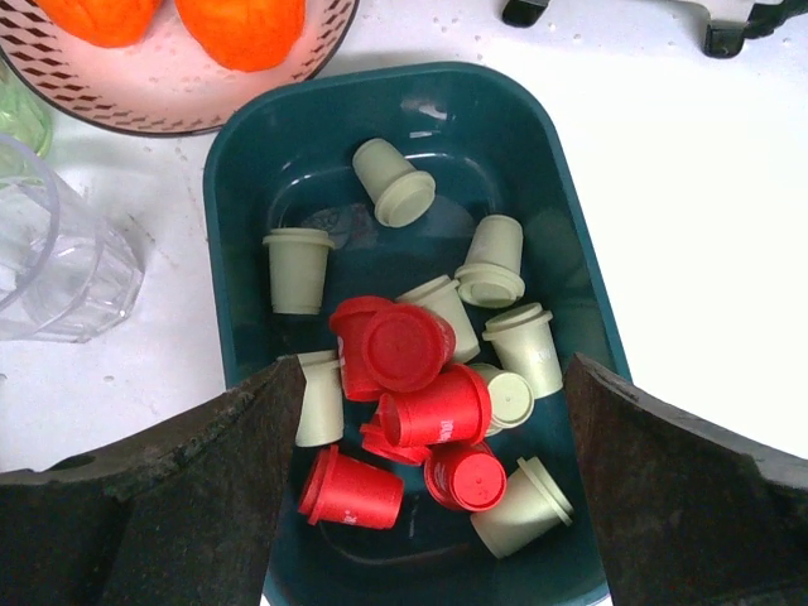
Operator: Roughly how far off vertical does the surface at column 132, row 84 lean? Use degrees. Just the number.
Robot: 79
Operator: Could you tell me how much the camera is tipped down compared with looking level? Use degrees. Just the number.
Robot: 77
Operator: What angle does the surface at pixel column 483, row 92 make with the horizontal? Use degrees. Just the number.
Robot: 79
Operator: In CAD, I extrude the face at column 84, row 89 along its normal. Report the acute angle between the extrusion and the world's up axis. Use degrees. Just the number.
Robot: 41
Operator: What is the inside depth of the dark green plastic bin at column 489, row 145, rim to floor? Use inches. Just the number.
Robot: 2.4
